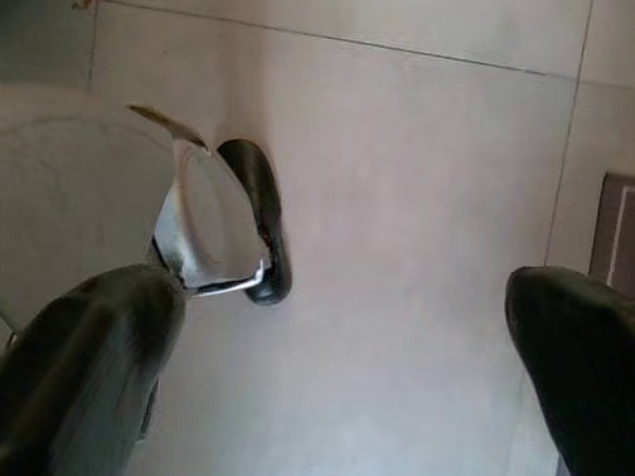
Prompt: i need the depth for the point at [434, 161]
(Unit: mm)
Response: 627 mm

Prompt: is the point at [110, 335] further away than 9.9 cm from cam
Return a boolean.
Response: False

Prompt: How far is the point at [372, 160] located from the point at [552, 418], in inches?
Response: 21.8 in

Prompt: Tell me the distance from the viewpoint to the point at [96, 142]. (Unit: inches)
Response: 5.7 in

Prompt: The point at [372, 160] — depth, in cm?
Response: 62.4 cm

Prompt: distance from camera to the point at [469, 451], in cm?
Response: 68.8 cm

